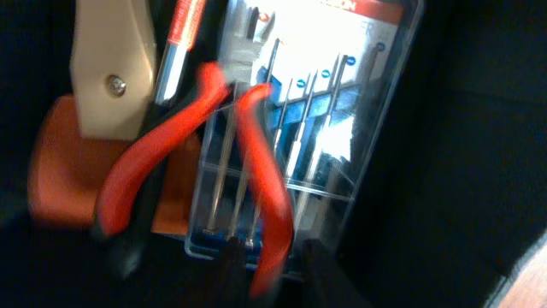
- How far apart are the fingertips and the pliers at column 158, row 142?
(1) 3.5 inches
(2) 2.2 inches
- (2) 2.2 inches
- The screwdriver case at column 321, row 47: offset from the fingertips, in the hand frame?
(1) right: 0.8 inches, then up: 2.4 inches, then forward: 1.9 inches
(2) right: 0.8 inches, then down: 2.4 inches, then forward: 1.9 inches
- (1) right: 0.8 inches, then up: 2.4 inches, then forward: 1.9 inches
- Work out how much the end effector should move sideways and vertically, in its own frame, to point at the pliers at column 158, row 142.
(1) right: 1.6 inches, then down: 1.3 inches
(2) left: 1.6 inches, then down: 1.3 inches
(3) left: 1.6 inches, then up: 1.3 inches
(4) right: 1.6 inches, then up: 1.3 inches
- (3) left: 1.6 inches, then up: 1.3 inches
